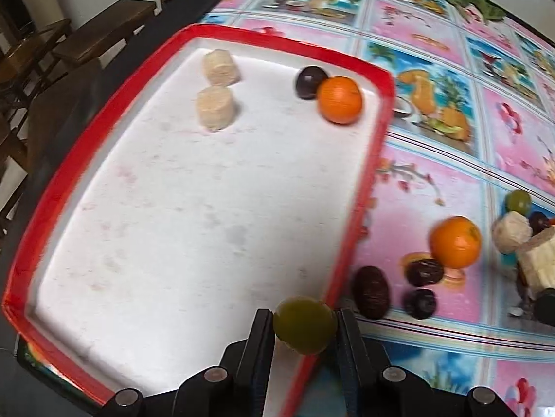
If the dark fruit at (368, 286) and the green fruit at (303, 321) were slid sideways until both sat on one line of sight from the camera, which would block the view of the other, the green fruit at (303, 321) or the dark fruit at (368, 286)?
The green fruit

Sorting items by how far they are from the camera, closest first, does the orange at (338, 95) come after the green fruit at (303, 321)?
Yes

